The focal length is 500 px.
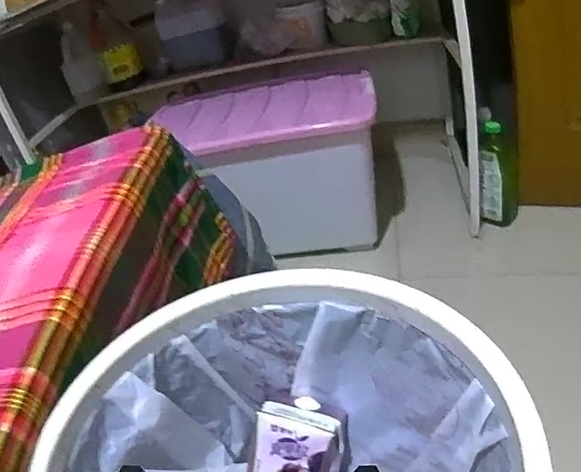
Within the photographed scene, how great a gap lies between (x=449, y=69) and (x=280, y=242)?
0.647m

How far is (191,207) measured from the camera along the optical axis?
0.514 meters

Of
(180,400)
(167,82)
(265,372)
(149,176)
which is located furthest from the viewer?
(167,82)

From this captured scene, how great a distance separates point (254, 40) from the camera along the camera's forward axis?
118.1 centimetres

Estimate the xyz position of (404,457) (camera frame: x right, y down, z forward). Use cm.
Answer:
(7.1, 12.9, 27.1)

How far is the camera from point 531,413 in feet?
0.612

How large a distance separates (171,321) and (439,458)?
171mm

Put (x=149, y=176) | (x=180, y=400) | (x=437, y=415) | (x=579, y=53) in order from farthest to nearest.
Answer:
(x=579, y=53), (x=149, y=176), (x=180, y=400), (x=437, y=415)

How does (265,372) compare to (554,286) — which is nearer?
(265,372)

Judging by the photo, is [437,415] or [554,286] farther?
[554,286]

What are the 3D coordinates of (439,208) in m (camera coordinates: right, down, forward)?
(0.368, -0.080, 1.198)

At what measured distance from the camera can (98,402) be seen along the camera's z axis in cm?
24.8

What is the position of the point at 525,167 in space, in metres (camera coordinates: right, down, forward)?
(0.545, -0.184, 1.071)

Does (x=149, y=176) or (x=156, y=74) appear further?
(x=156, y=74)

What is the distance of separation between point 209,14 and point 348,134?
532 mm

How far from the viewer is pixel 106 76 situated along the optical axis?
1281 mm

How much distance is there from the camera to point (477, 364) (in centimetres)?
21.9

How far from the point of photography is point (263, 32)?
116.6cm

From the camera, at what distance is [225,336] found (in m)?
0.293

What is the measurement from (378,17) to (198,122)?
493mm

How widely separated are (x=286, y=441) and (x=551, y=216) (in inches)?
41.25

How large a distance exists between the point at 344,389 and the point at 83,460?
16.3 cm

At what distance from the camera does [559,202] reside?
109.5cm
